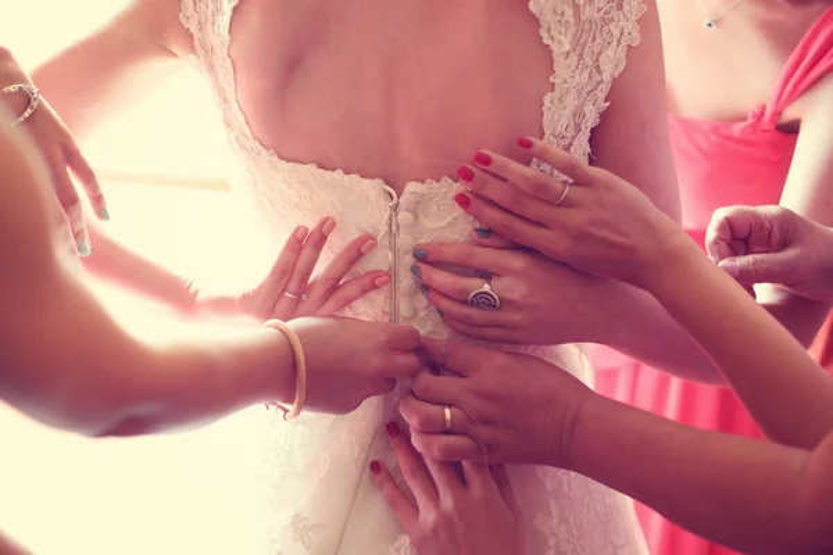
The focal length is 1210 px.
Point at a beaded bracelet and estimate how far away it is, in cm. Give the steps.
Position in the image: (299, 371)
Edges: (285, 322), (297, 416)
Span in pixels = √((297 - 285)² + (416 - 322)²) = 95 px
Real span ≈ 6.6 cm
Depth = focal length × real span / span in pixels = 1210 × 6.6 / 95 = 84.1 cm
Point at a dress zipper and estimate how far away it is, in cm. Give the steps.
Position in the image: (393, 253)
Edges: (390, 188), (394, 322)
Span in pixels = √((394 - 390)² + (322 - 188)²) = 134 px
Real span ≈ 10.1 cm
Depth = focal length × real span / span in pixels = 1210 × 10.1 / 134 = 91.2 cm
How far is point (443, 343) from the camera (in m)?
0.91
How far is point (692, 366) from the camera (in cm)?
101.3
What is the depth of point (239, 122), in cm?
90.7
